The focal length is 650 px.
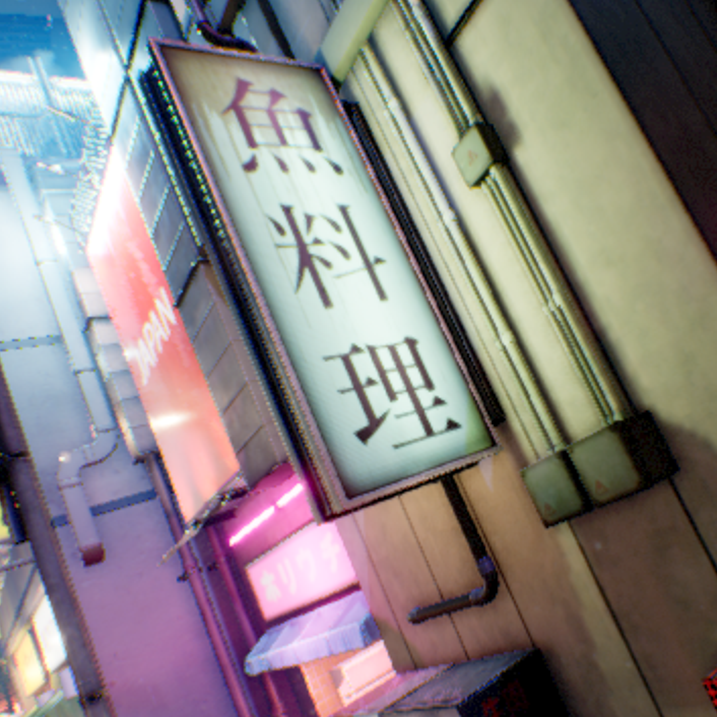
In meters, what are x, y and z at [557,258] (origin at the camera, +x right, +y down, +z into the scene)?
(1.32, -0.64, 4.19)

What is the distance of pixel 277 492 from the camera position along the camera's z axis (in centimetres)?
948

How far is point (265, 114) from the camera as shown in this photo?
493 cm

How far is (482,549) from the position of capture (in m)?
5.01

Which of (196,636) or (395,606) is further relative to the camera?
(196,636)

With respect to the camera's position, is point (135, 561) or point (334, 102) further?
point (135, 561)

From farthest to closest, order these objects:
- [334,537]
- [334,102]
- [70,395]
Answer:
[70,395], [334,537], [334,102]

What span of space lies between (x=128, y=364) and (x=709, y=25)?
31.5 feet

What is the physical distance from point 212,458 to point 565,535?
18.9 feet

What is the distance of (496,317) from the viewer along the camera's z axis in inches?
180

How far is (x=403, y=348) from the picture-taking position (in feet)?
14.8

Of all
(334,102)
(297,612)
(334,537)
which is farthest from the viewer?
(297,612)

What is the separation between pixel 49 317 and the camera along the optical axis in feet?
38.7

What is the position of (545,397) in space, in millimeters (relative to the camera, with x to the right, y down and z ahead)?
(1334, 281, 4442)

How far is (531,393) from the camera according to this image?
14.5 ft

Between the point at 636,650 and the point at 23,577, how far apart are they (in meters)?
14.3

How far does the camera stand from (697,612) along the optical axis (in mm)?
3683

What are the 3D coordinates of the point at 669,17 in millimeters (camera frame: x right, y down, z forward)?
(2305, -2499, 4699)

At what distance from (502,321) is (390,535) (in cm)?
276

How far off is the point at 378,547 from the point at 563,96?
14.7ft

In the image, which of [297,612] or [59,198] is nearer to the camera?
[297,612]

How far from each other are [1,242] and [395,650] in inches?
382

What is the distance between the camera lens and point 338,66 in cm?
544
